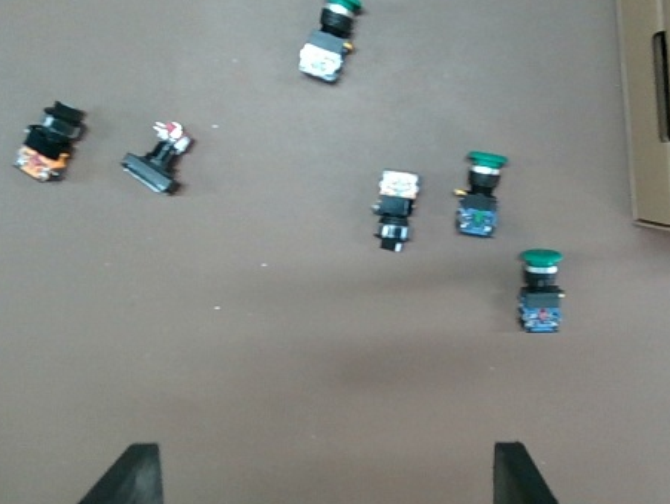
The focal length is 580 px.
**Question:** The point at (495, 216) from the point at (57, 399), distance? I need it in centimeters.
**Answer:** 49.9 centimeters

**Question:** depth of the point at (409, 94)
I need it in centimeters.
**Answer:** 55.1 centimeters

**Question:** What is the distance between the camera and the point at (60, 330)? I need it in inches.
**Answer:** 24.3 inches

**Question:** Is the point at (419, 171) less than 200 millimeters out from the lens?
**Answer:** No

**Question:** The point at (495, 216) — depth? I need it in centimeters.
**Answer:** 54.2 centimeters

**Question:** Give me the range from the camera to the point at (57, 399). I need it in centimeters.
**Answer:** 63.1 centimeters

